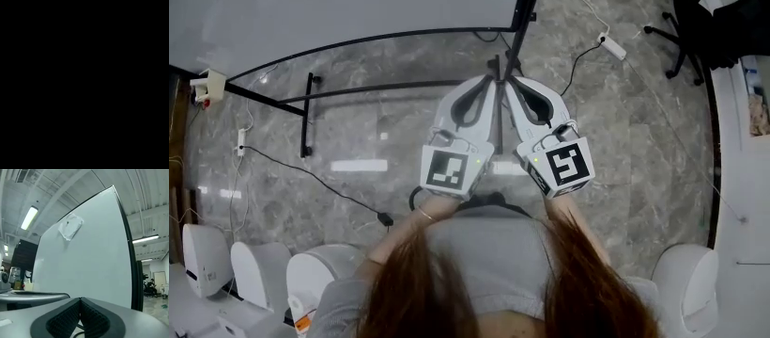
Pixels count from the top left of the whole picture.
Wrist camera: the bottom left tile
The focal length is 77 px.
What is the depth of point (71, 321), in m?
0.08
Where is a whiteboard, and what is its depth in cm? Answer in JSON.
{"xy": [86, 259], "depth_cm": 39.1}
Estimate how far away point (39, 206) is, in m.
1.58
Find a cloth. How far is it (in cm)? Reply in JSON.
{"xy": [70, 227], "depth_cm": 55.7}
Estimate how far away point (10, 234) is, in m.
2.38
